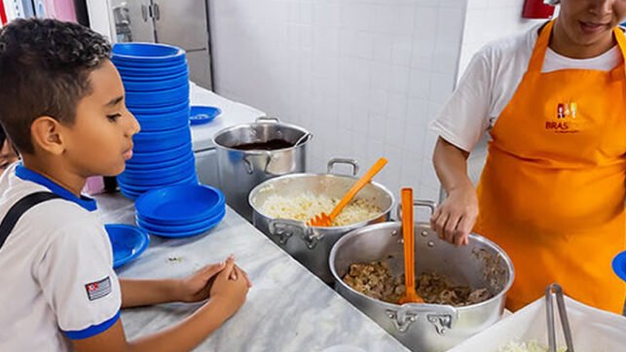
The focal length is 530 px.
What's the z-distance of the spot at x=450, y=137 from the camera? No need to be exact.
It's 1.31 meters away.
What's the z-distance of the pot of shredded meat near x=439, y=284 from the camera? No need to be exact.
It's 1.14 meters away.
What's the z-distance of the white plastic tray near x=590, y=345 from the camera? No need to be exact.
It's 0.92 meters away.
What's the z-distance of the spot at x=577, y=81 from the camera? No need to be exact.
It's 1.16 meters away.
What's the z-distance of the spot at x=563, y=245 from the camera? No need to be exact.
It's 1.21 meters away.
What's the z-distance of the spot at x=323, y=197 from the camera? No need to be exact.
It's 1.42 meters away.
